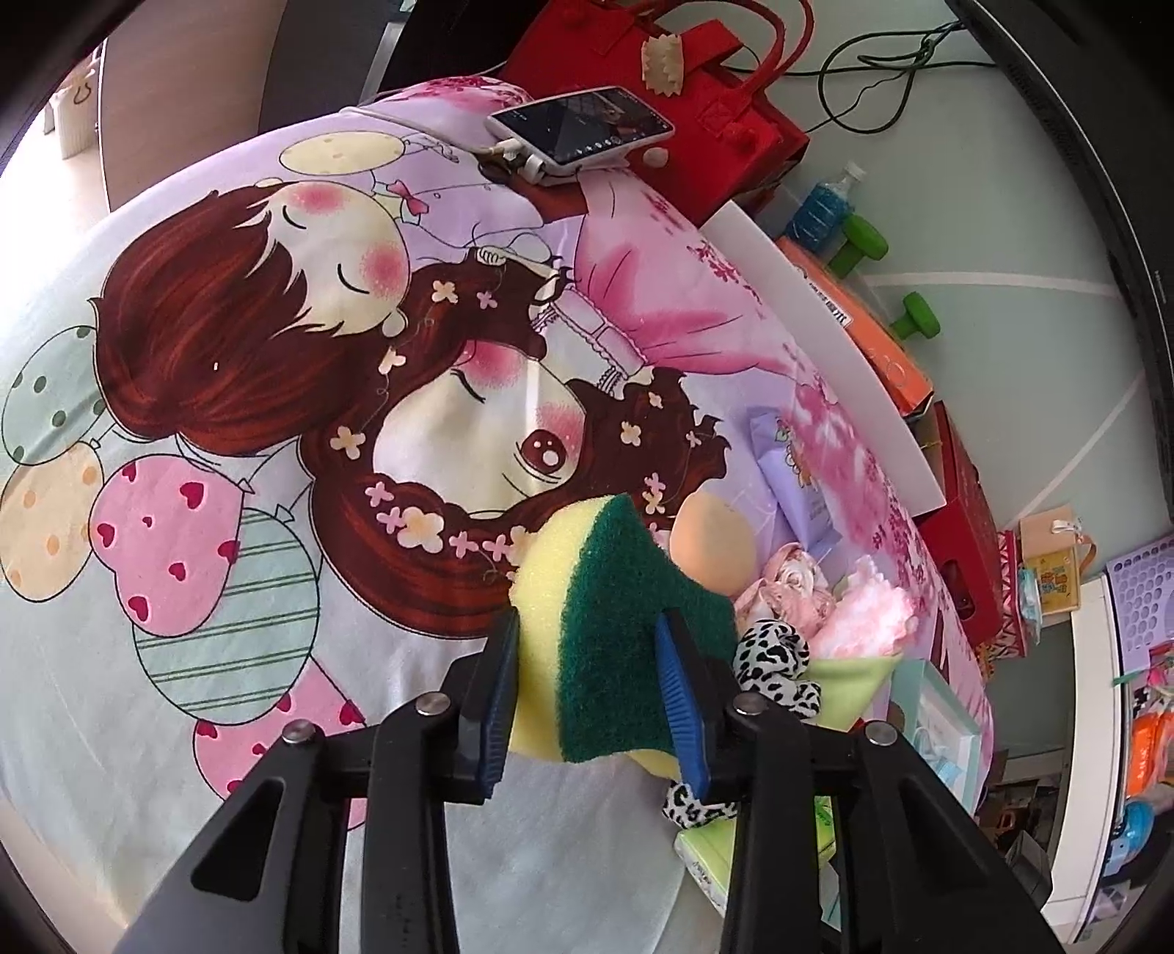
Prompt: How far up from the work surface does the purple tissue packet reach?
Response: 2.1 centimeters.

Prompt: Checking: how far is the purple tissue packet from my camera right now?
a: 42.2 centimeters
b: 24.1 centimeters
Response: b

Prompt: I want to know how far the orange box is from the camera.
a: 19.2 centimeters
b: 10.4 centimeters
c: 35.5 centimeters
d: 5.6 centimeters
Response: c

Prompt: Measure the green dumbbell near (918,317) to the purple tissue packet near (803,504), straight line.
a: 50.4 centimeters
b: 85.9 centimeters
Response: a

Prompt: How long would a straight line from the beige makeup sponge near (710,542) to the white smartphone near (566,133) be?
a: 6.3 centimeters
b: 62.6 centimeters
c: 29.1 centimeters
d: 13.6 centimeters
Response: c

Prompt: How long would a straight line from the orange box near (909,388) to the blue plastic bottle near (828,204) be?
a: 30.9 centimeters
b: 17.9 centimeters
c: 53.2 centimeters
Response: a

